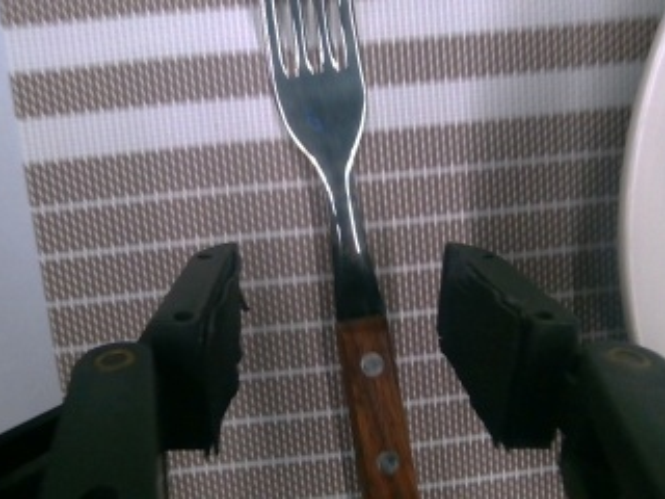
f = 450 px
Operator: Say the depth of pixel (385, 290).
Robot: Approximately 12.6 cm.
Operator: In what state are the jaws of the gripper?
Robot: Open and apart
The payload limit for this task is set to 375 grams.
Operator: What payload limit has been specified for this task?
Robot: The specified payload limit is 375 grams.
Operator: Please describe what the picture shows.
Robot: A metal fork with a riveted wooden handle lies on a brown and white striped woven surface between two dark gripper fingers, with pale objects partly visible at the left and right edges.
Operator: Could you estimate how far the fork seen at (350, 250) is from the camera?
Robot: Approximately 12.0 cm.
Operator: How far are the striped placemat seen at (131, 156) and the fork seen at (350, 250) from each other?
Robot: Approximately 6.2 cm.
